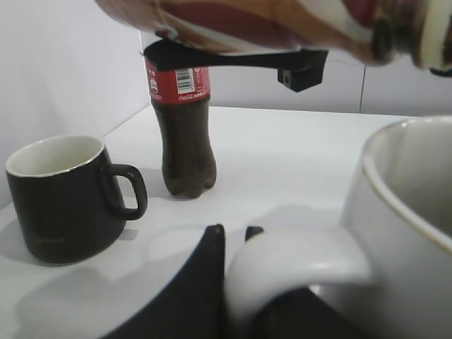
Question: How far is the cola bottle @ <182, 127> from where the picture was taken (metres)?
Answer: 0.349

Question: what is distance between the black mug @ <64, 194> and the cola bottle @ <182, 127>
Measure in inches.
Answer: 4.9

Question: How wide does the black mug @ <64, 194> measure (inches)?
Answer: 4.1

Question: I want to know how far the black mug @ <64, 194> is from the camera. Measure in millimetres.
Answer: 281

